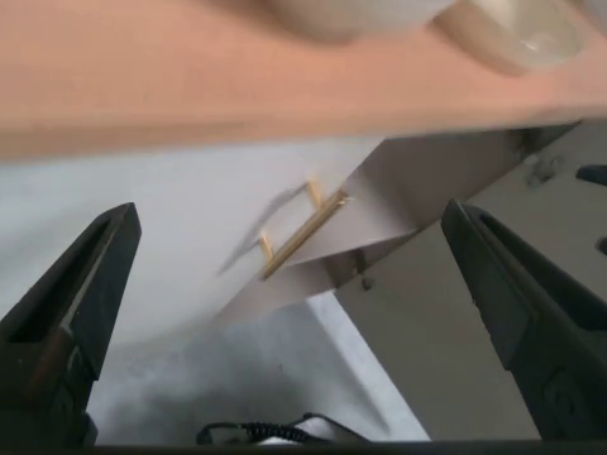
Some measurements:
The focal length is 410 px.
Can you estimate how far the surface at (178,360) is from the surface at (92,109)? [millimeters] Around 801 mm.
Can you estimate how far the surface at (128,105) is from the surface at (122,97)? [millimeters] Around 4 mm.
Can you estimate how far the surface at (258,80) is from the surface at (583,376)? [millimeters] Around 150 mm.
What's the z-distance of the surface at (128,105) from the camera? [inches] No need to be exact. Around 5 in.
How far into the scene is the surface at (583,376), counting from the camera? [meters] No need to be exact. Around 0.08 m.
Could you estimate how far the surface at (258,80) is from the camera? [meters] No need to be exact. Around 0.18 m.
